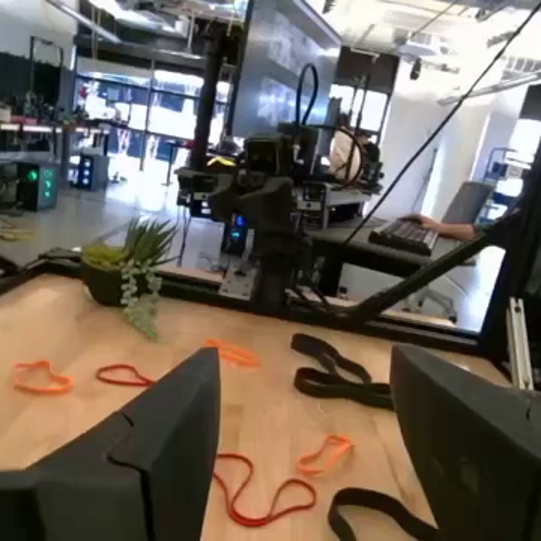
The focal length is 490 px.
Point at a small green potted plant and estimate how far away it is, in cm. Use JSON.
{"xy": [119, 268], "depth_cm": 65.9}
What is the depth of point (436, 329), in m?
0.821
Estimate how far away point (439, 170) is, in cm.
488.6
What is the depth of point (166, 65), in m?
5.049
